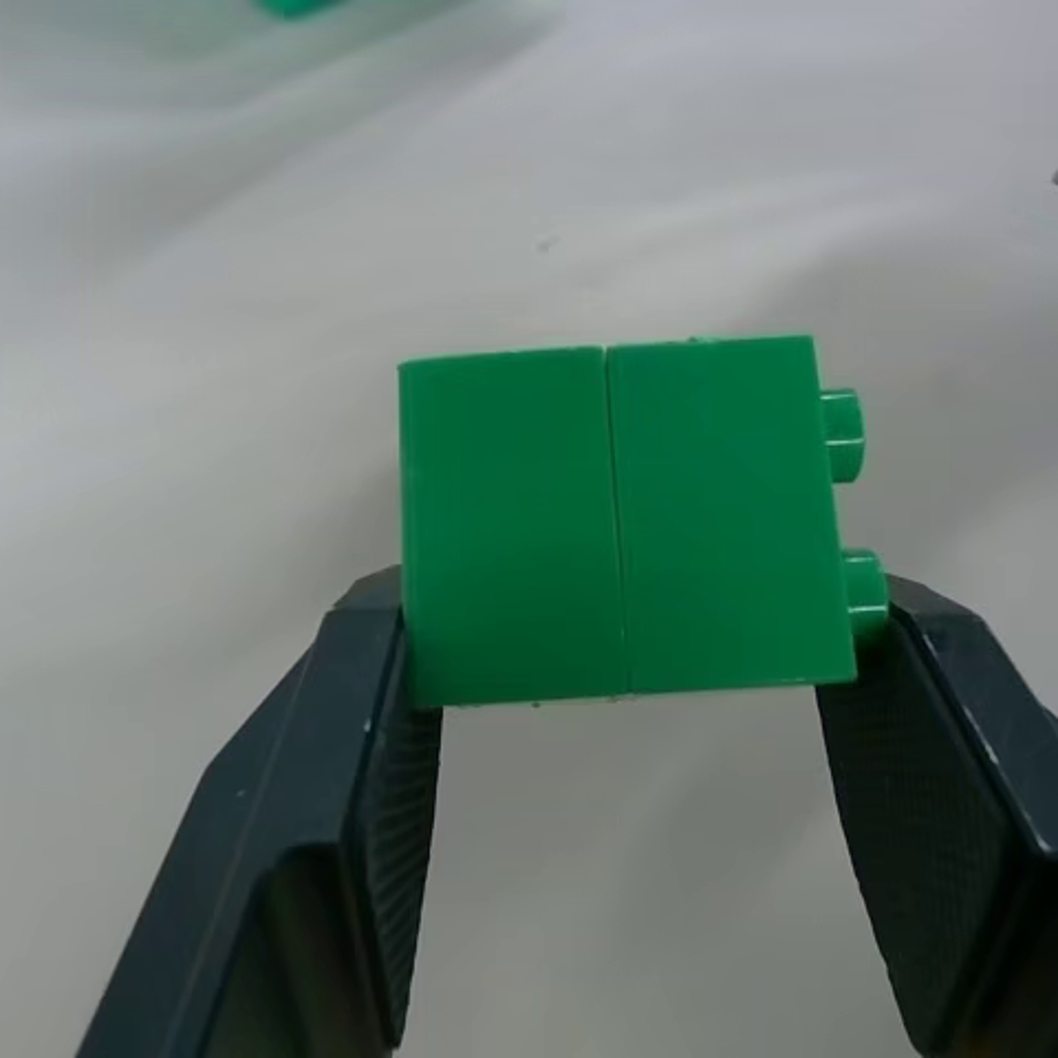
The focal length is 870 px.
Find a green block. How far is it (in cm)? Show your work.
Location: (514, 618)
Endpoints: (496, 356), (520, 699)
Span in pixels = √((520 − 496)² + (699 − 356)²) = 344 px
Physical span ≈ 3.2 cm
Distance from the camera = focal length × physical span ÷ span in pixels = 870 × 3.2 ÷ 344 = 8.1 cm
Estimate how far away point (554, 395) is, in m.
0.082
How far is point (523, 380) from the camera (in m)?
0.082
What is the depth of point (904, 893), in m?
0.073
